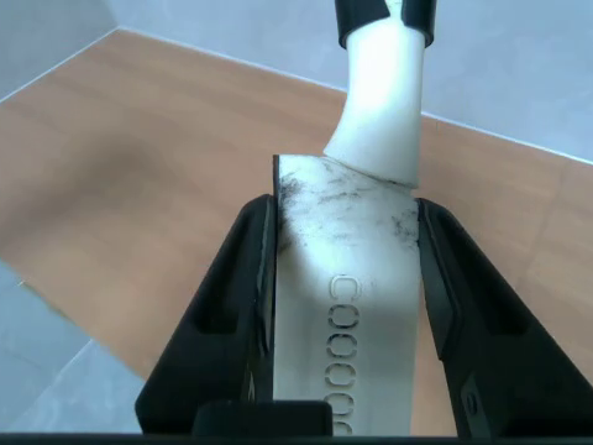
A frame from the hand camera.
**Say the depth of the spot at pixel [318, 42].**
73.7 cm

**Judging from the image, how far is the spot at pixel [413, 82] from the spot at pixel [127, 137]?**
80.3 cm

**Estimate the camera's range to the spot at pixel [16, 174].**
80.9 cm

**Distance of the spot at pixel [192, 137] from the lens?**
79.1 cm

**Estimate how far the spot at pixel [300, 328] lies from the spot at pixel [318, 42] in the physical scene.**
71.4 cm

